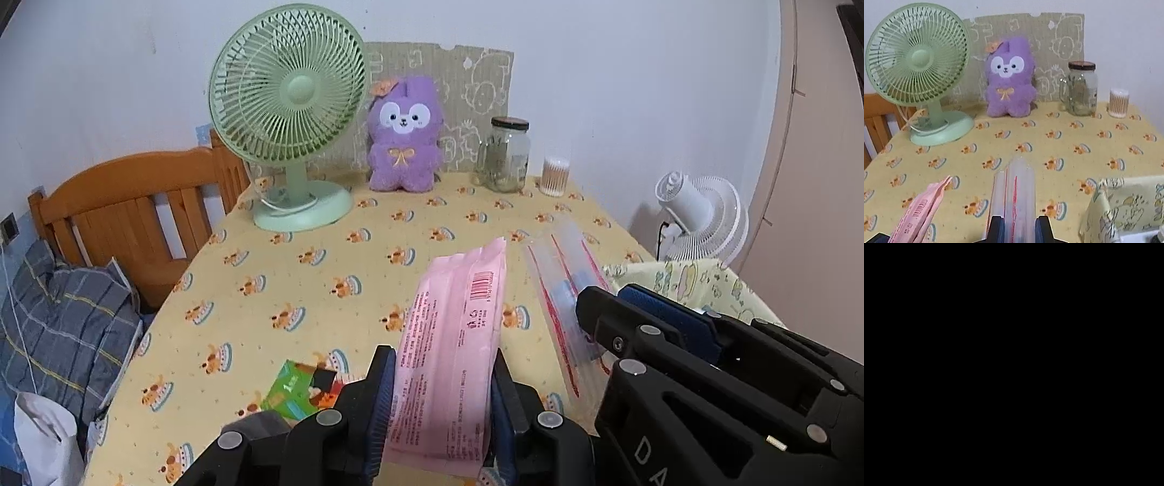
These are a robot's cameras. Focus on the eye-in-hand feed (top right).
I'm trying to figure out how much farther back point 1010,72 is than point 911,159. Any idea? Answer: approximately 0.126 meters
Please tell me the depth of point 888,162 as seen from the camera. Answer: approximately 0.455 meters
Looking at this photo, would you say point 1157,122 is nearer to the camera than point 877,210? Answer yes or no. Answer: no
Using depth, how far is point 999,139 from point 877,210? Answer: approximately 0.299 meters
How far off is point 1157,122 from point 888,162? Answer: approximately 0.830 meters
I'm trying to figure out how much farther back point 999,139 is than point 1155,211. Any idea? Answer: approximately 0.299 meters
